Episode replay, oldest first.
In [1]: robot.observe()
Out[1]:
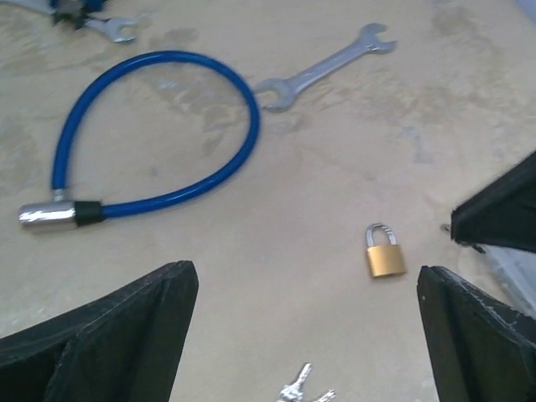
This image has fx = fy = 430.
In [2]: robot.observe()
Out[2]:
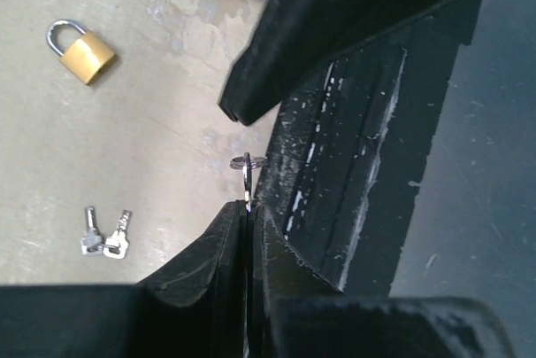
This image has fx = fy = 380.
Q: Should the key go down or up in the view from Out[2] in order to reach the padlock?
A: up
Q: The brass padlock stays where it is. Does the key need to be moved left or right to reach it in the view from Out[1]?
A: right
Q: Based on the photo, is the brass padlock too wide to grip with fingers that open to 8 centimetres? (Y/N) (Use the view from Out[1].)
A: N
